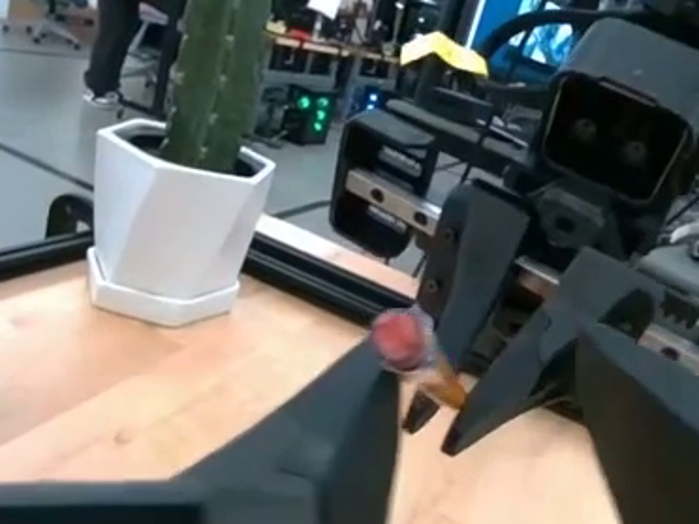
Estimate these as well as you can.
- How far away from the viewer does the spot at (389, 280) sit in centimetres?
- 71.4 cm
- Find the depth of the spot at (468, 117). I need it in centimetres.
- 121.5 cm
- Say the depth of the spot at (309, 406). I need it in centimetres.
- 7.6 cm
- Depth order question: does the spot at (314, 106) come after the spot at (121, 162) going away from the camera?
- Yes
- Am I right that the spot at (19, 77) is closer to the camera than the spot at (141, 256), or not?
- No
